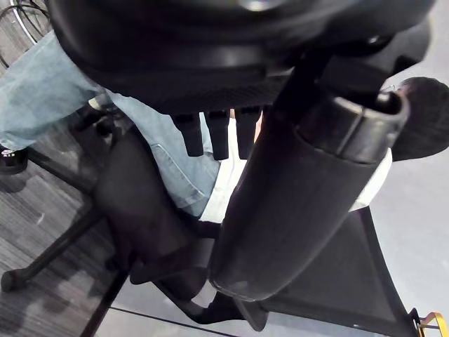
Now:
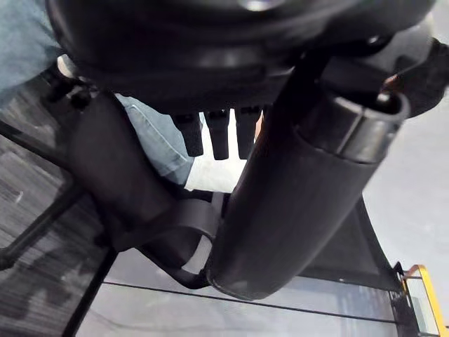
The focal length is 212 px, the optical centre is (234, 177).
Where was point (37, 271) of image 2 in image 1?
[48, 292]
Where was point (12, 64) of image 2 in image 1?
[52, 104]
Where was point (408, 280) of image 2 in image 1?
[425, 329]
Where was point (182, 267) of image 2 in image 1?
[191, 300]
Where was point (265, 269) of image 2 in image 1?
on the gripper
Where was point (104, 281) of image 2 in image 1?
[112, 307]
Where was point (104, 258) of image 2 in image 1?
[113, 281]
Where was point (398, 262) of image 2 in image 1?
[413, 308]
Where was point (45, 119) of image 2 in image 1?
[71, 145]
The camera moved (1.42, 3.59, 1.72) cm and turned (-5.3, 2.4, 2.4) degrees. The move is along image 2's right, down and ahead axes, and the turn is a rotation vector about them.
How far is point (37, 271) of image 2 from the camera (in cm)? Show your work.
In image 1: (48, 292)
Lens distortion: small
Corrected for the turn = (48, 292) rotated by (5.3, -2.4, -2.4) degrees = (46, 279)
Parallax in x = 46 - 37 = 9 px, too small to triangulate
Estimated depth ≈ 65.2 cm
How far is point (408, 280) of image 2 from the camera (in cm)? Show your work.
In image 1: (425, 329)
Lens distortion: small
Corrected for the turn = (425, 329) rotated by (5.3, -2.4, -2.4) degrees = (405, 289)
Parallax in y = 289 - 280 = 9 px, too small to triangulate
Estimated depth ≈ 50.4 cm
